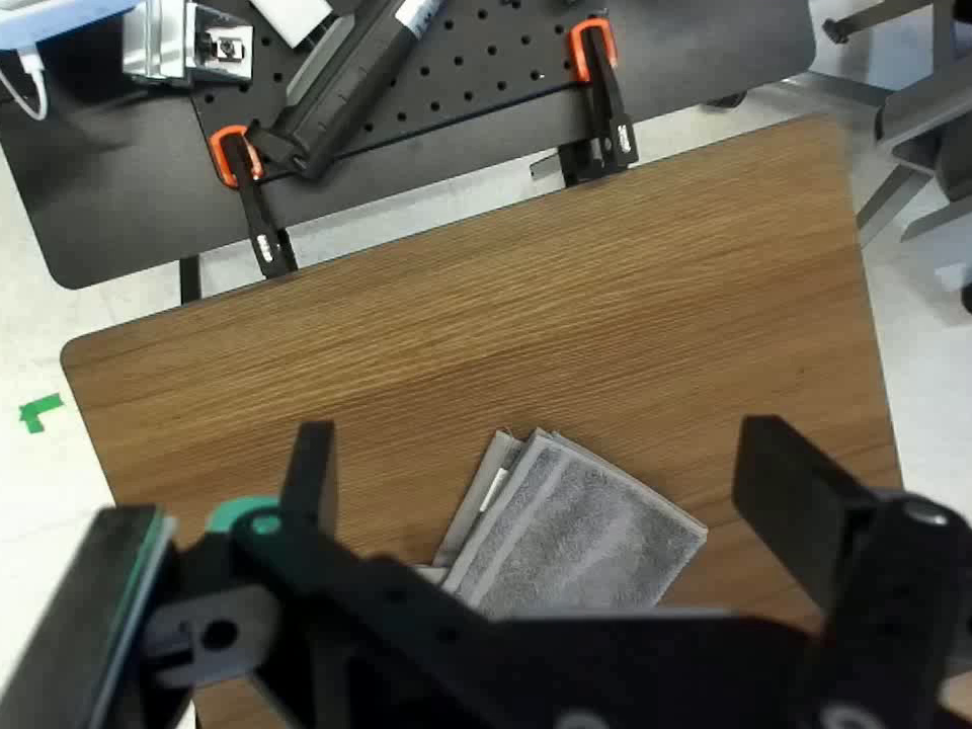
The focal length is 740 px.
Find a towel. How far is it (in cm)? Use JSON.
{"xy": [578, 521], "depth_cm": 61.6}
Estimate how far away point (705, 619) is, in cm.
9.6
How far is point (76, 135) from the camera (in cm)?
54.4
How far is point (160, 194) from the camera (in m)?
0.557
